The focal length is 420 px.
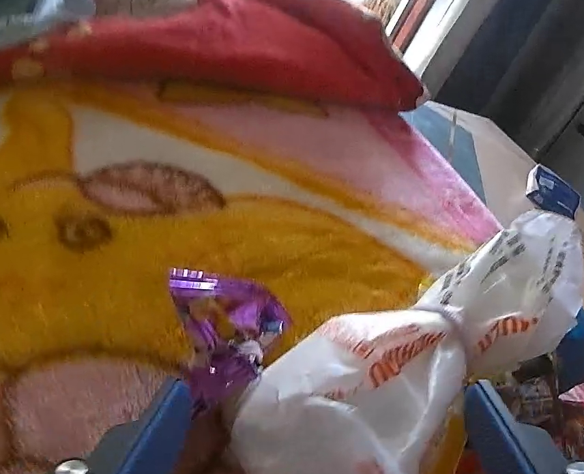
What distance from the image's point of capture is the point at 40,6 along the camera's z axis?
0.253 m

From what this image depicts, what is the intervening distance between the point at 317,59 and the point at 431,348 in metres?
0.347

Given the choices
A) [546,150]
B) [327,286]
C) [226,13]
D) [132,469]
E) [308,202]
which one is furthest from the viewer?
[546,150]

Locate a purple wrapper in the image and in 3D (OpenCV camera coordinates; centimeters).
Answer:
(230,327), at (-2.3, 3.3, 15.2)

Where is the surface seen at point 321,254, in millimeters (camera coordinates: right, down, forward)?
(17, 10, 241)

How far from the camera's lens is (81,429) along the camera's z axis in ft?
0.407

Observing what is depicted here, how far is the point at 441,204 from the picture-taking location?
352mm

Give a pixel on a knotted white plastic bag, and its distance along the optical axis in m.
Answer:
[400,395], 0.108 m

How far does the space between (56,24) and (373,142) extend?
0.306 m

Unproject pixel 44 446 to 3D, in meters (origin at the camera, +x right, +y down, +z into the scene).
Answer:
(-0.088, 0.069, 0.113)

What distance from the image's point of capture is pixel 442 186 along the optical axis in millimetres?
381

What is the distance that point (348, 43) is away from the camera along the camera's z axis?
0.429m

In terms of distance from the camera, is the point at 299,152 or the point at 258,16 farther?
the point at 258,16

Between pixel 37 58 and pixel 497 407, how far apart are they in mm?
342

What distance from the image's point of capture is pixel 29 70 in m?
0.251

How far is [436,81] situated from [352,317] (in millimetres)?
1843

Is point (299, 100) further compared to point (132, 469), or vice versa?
point (299, 100)

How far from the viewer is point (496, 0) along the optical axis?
55.98 inches

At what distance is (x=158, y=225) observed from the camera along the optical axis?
21.0 centimetres
